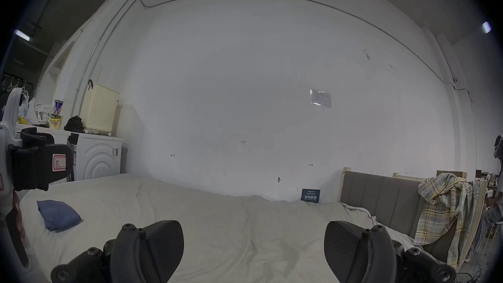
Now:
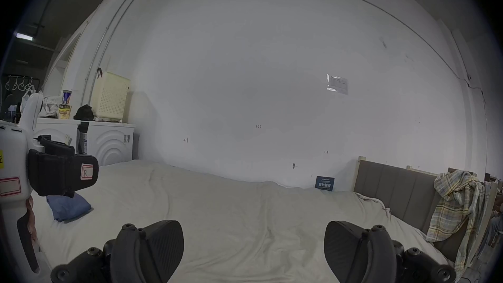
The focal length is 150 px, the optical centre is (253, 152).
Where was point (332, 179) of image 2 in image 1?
[318, 191]
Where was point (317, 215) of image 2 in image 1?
[301, 227]
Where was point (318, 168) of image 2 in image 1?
[303, 181]
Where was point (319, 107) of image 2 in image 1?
[303, 121]
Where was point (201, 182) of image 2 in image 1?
[187, 197]
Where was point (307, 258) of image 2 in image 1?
[289, 269]
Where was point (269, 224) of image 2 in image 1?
[252, 237]
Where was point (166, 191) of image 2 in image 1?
[152, 206]
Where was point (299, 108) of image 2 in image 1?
[283, 123]
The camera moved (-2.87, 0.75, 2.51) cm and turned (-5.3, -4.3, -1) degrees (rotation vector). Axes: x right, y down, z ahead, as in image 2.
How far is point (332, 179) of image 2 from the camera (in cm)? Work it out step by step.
Match in image 1: (318, 191)
Lens distortion: too large to triangulate
Depth ≈ 119.5 cm
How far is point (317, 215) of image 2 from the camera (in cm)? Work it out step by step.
Match in image 1: (301, 227)
Lens distortion: too large to triangulate
Depth ≈ 65.8 cm
